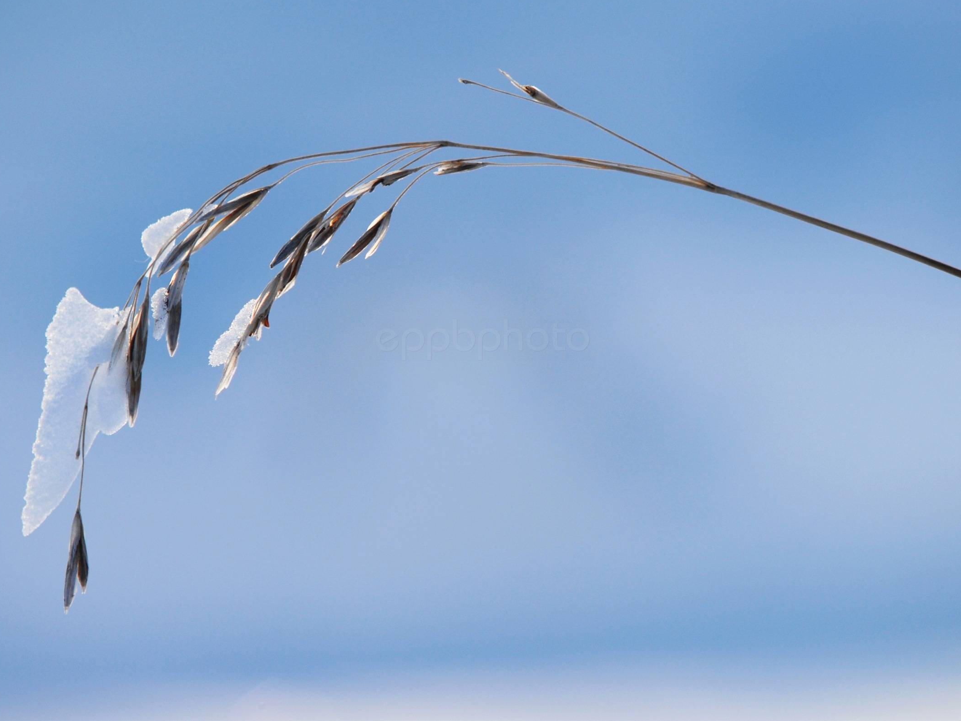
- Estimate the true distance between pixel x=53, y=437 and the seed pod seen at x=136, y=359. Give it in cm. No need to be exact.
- 1 cm
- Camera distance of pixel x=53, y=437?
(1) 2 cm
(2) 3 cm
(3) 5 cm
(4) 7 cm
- (4) 7 cm
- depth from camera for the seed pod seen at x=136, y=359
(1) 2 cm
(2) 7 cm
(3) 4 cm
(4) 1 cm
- (2) 7 cm
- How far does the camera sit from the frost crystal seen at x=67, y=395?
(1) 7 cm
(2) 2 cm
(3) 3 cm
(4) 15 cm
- (1) 7 cm
